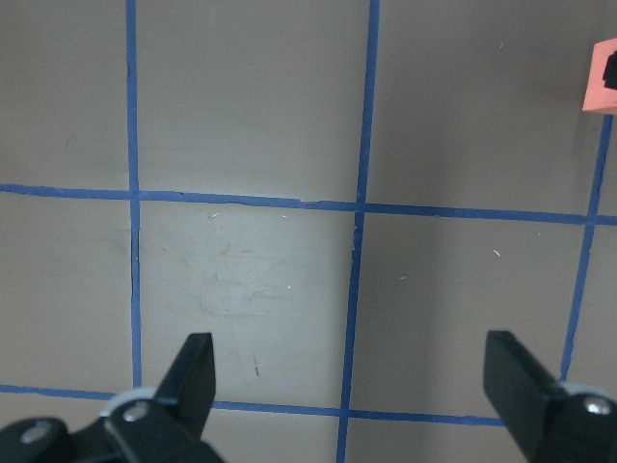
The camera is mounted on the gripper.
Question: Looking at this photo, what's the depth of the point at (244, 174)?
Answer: 0.464 m

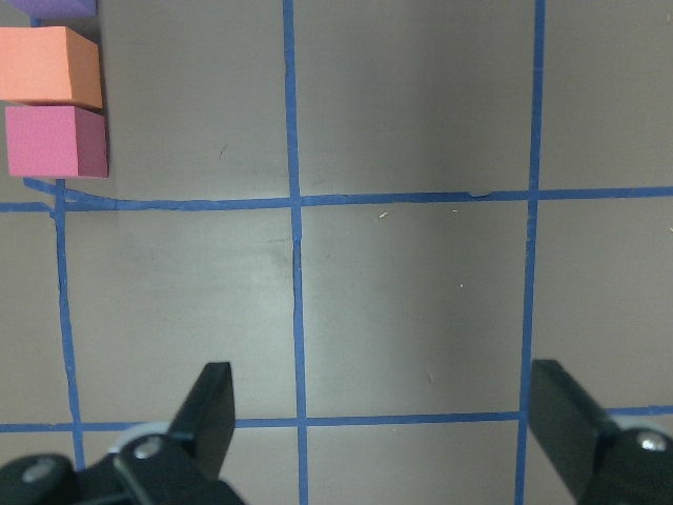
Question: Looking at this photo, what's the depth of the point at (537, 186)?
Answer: 0.493 m

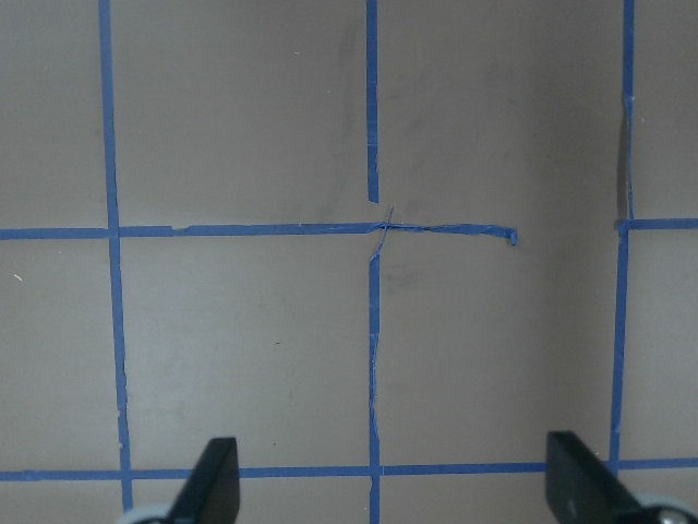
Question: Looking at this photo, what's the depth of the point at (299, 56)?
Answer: 0.464 m

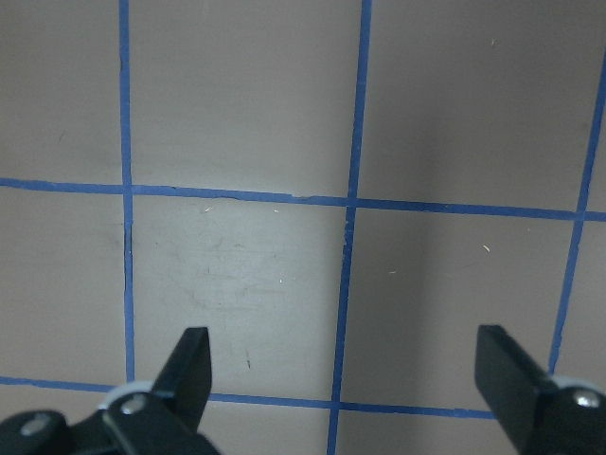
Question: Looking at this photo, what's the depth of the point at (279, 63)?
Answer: 0.442 m

